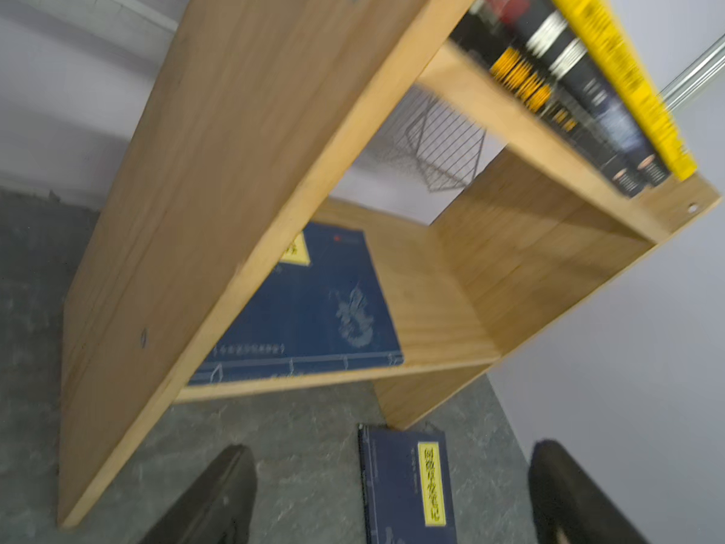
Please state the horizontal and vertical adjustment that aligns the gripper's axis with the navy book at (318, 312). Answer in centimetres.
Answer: To line the gripper up with the navy book at (318, 312) in its own frame, it should move 4.8 cm to the left and 10.6 cm down.
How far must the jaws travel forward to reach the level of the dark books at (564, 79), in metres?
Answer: It's 0.113 m.
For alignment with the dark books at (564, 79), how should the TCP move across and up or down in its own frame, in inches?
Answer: Shift 3.0 in to the right and 2.6 in up.
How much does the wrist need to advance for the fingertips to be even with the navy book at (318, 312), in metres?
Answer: Close to 0.201 m.
